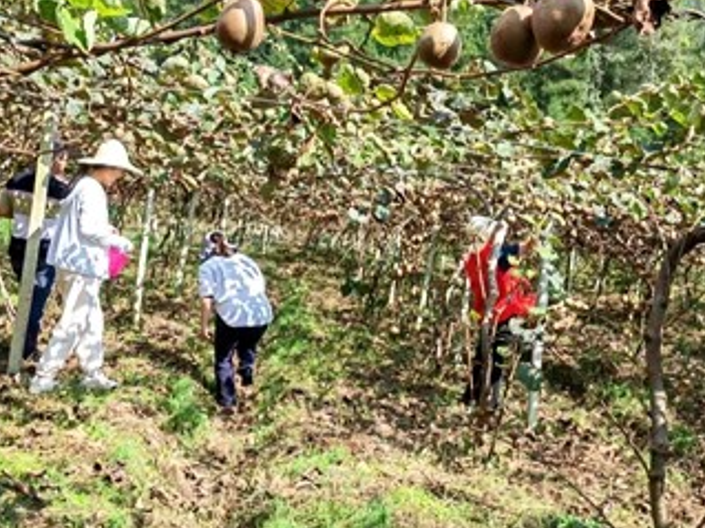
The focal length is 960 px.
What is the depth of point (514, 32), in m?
1.30
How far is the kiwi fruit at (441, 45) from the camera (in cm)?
141.5
